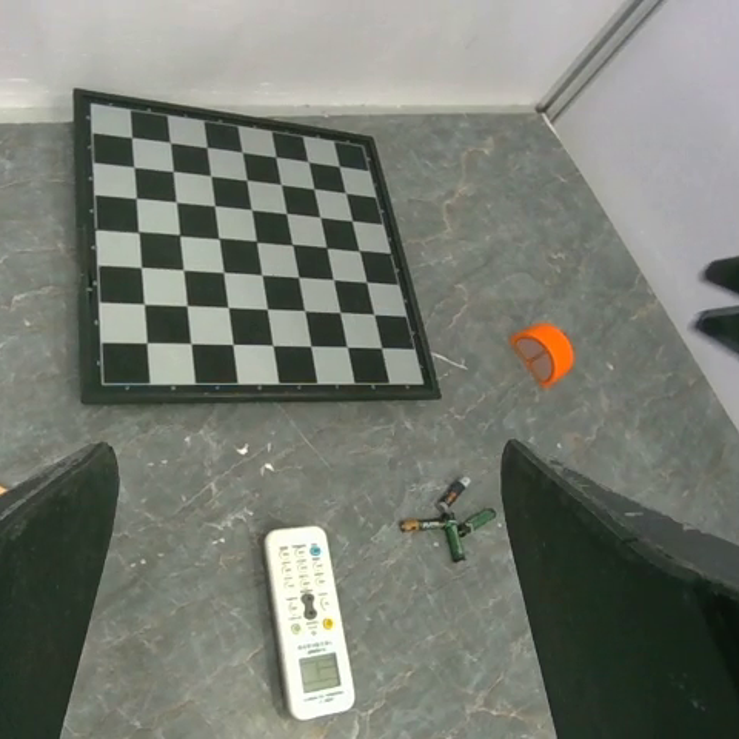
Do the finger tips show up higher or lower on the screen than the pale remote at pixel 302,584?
In the image, the finger tips appear higher than the pale remote at pixel 302,584.
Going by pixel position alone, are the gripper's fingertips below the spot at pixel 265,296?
Yes.
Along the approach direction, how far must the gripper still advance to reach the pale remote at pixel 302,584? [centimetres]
Estimated 11.0 centimetres.
